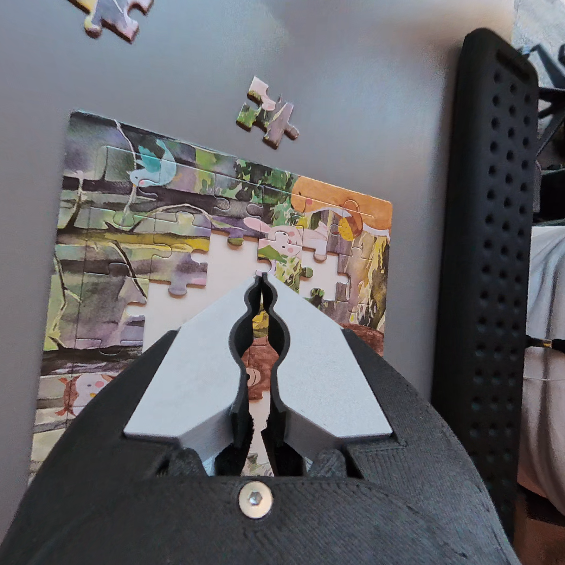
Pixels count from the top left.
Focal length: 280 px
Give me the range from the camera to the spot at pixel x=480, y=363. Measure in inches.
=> 9
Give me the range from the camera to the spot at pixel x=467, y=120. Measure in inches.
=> 11
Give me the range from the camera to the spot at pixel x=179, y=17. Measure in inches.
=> 7
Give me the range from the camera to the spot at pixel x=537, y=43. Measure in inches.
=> 72
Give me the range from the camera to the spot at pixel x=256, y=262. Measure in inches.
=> 7
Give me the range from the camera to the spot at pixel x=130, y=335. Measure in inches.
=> 6
